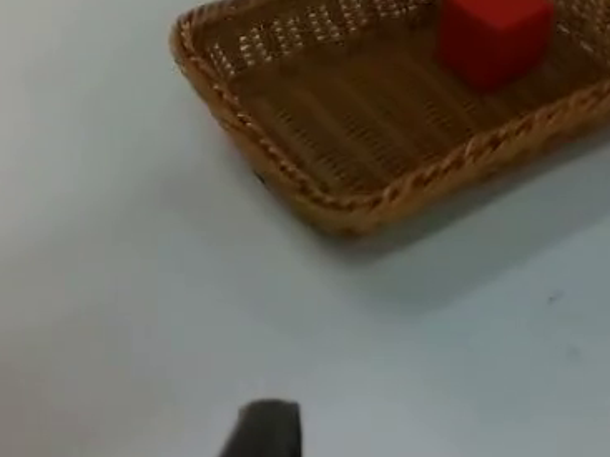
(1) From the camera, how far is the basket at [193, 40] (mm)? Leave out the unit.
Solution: 579
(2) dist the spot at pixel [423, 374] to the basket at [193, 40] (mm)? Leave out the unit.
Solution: 231
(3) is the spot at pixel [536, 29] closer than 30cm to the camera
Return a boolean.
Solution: False
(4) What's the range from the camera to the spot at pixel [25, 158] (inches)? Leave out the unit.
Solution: 23.5
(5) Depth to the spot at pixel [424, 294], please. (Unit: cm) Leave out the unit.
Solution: 53.4
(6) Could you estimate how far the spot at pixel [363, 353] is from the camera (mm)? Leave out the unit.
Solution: 508
